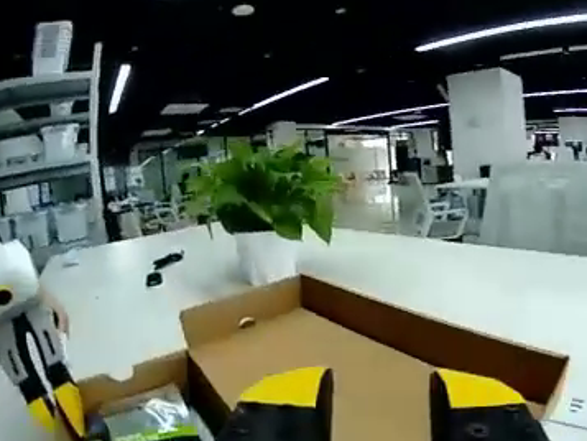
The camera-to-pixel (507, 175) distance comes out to 903mm.
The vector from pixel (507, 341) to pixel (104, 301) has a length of 853mm.
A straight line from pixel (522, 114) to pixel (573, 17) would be 2456mm long.
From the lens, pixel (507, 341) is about 203mm away.
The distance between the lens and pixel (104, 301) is 763mm.
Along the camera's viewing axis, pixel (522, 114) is 4450mm out.
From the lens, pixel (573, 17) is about 2188mm away.
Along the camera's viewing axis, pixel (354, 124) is 5142mm out.
